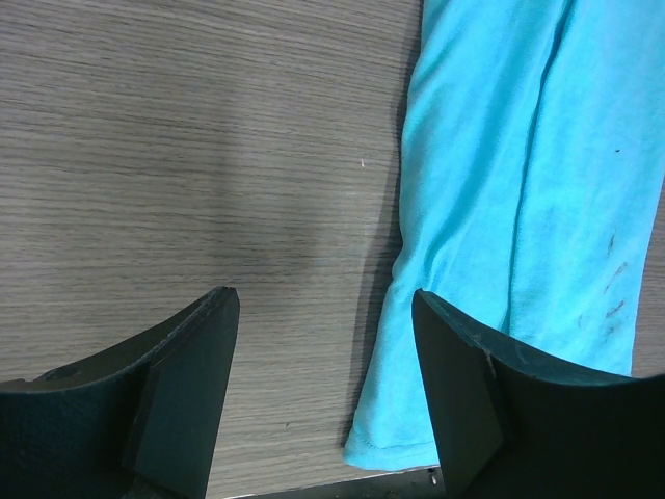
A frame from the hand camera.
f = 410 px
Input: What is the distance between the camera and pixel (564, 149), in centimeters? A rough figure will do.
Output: 22 centimeters
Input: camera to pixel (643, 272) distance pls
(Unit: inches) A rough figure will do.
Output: 11 inches
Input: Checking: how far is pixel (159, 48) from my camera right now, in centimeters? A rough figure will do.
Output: 16 centimeters
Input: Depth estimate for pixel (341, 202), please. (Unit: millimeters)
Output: 197 millimeters
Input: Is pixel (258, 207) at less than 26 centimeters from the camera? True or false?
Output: true
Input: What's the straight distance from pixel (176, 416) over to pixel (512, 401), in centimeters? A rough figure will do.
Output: 7 centimeters
